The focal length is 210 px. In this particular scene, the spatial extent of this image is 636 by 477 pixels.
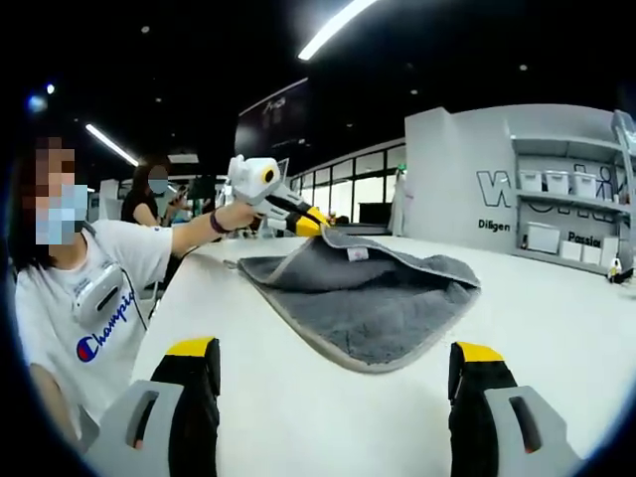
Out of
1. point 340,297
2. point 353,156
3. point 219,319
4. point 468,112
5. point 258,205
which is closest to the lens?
point 219,319

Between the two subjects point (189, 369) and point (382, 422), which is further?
point (382, 422)

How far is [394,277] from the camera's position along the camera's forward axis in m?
0.34

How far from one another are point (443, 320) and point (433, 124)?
3.22 meters

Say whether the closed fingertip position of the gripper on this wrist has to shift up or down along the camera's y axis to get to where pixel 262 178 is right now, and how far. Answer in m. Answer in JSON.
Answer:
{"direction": "up", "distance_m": 0.173}

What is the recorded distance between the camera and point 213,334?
0.560 ft

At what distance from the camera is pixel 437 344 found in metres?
0.17

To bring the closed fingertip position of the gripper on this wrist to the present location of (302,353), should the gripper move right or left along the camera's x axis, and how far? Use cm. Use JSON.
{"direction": "left", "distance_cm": 3.4}

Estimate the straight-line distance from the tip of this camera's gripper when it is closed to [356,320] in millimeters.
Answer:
84

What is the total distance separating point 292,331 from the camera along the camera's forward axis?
0.19 m

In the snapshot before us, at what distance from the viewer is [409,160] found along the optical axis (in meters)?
2.85

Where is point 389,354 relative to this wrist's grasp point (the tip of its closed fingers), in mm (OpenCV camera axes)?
(37, 31, 26)

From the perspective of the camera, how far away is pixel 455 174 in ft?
7.79

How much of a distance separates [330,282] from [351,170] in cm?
506.7

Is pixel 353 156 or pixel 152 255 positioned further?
pixel 353 156

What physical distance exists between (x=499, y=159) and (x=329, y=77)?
2.42m

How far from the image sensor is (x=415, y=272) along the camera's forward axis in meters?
0.34

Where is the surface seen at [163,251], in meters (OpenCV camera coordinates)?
(-0.411, 0.006, 0.398)

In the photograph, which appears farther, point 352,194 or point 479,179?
point 352,194

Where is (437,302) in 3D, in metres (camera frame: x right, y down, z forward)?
(0.143, 0.071, 0.249)

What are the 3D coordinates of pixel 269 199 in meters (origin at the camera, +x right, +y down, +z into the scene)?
(-0.112, -0.092, 0.369)

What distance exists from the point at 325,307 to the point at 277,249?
0.46m

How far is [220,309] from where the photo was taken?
0.22 metres

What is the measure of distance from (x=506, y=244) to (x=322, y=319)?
2.71 meters

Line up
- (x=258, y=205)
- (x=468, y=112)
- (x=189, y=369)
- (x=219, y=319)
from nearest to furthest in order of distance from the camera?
(x=189, y=369) → (x=219, y=319) → (x=258, y=205) → (x=468, y=112)

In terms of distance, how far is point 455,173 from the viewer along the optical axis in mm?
2367

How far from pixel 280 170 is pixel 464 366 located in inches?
39.72
